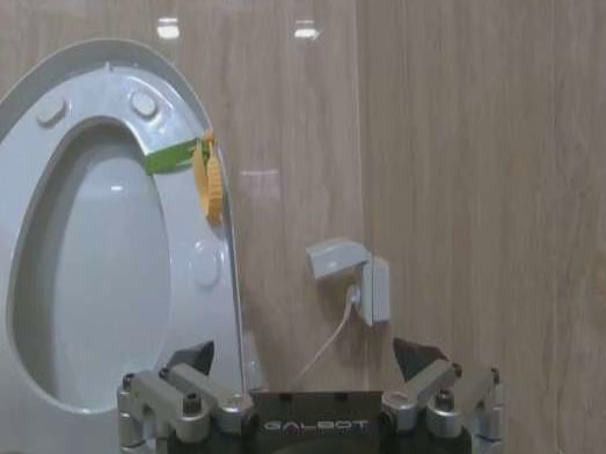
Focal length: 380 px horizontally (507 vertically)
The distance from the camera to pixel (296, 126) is 32 in.
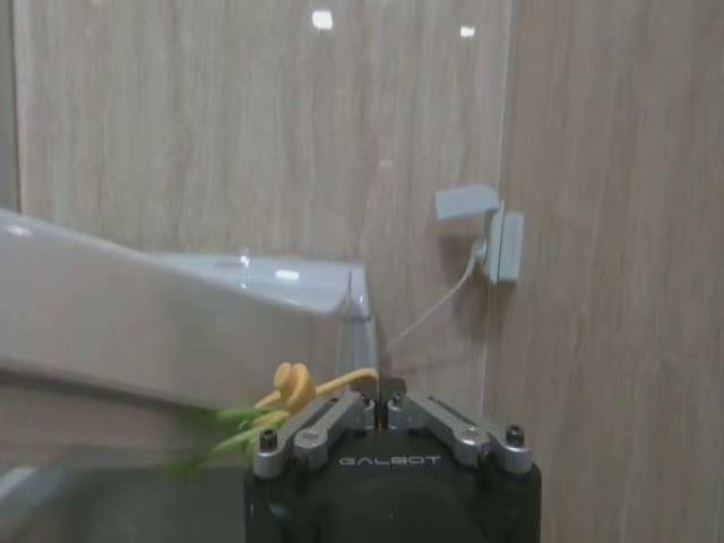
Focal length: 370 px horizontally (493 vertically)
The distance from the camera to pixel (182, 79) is 29 in.
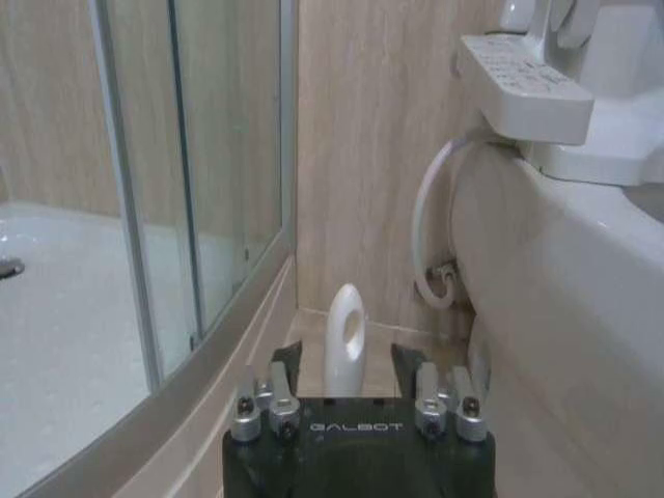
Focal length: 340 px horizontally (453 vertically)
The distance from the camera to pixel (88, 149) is 31 in.
